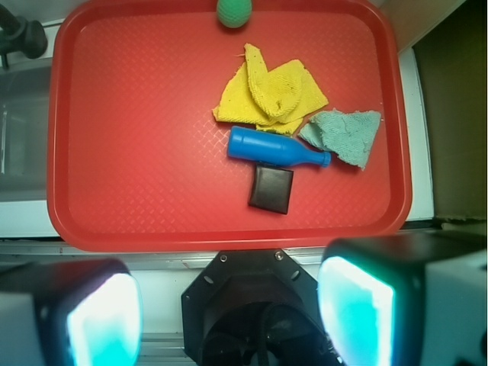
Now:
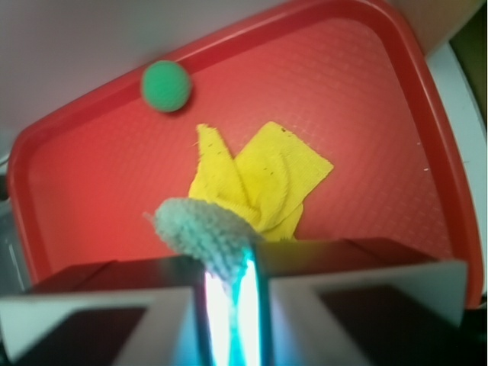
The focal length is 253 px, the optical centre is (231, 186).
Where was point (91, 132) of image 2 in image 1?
[154, 22]
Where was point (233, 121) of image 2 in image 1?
[270, 51]
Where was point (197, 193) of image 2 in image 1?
[233, 87]
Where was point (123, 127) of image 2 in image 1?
[184, 28]
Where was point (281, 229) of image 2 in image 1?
[287, 126]
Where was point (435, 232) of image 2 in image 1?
[379, 161]
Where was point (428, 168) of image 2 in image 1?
[383, 120]
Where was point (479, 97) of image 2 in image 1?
[425, 90]
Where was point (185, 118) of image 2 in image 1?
[236, 37]
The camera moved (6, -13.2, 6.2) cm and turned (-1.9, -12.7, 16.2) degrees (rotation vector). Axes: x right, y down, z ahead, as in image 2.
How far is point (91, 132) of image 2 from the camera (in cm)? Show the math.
Same point in image 1: (154, 22)
Lens distortion: too large to triangulate
Estimated depth ≈ 25.0 cm
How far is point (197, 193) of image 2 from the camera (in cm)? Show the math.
Same point in image 1: (233, 87)
Lens distortion: small
Without the rotation = (233, 87) rotated by (1.9, 12.7, -16.2) degrees = (260, 71)
Parallax in y = 71 - 193 = -122 px
Pixels from centre = 71 - 186 = -115 px
Depth = (focal length × move down - pixels from centre × move ahead) / parallax = (253 × (-13.2) - (-115) × 6.2) / (-122) = (-3339.6 - (-713)) / (-122) = -2626.6 / (-122) = 21.5 cm
